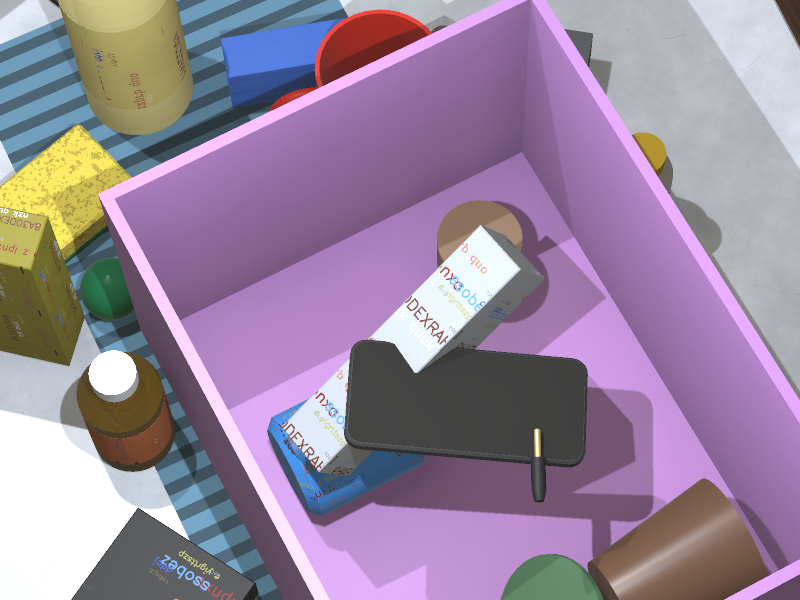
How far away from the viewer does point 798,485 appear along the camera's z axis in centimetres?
147.8

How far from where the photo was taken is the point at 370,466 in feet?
5.190

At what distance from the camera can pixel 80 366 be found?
167.8 centimetres

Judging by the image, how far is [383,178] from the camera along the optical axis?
64.94 inches

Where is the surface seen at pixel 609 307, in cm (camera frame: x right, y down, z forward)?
(14.2, 0.5, 168.2)

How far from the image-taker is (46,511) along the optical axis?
1.639 metres

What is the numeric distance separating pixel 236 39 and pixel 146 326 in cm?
22.7

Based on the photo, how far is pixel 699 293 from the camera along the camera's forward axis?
148.4 cm

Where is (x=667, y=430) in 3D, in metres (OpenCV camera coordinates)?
(0.178, 0.087, 1.647)

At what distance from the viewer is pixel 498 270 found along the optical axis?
1491 millimetres

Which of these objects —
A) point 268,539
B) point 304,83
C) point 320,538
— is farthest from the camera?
point 304,83

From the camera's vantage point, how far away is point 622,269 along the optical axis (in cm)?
162.3

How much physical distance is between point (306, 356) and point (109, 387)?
0.172 m

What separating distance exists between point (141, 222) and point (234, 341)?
0.577 feet

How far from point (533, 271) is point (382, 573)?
0.780ft

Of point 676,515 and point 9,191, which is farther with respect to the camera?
point 9,191

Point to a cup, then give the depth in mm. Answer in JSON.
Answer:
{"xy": [682, 552], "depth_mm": 1529}

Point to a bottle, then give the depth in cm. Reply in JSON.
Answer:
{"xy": [126, 411], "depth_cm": 156.6}

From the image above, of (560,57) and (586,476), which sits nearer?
(560,57)
